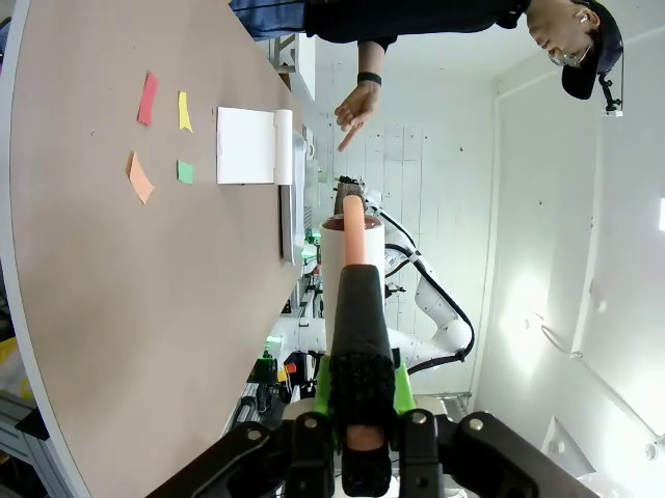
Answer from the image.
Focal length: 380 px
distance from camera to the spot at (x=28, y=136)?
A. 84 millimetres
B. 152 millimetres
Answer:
B
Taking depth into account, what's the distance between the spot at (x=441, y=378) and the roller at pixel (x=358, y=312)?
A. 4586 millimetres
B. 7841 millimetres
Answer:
A
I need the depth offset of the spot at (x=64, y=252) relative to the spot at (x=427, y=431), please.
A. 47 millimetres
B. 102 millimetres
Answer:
B
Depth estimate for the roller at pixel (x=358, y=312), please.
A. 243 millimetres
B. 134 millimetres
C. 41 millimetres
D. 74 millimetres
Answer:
B
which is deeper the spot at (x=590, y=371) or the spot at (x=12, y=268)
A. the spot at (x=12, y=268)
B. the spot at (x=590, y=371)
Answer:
B
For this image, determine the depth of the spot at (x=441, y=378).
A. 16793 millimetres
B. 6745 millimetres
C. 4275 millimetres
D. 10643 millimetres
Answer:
C
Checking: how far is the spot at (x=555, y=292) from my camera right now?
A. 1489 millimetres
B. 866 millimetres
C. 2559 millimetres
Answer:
C
